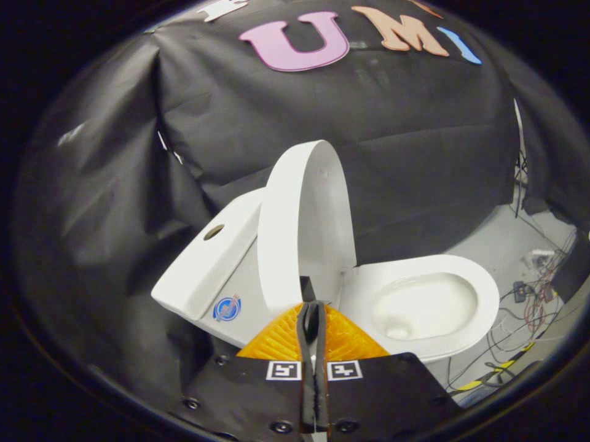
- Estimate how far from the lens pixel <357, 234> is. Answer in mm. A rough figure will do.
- About 698 millimeters.
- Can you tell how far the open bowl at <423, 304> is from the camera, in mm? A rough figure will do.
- 369 millimeters from the camera.
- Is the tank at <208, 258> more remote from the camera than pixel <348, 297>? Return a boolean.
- false
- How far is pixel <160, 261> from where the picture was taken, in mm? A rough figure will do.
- Somewhere near 387 millimeters.
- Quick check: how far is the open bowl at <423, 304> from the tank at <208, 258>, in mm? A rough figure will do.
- Around 469 millimeters.
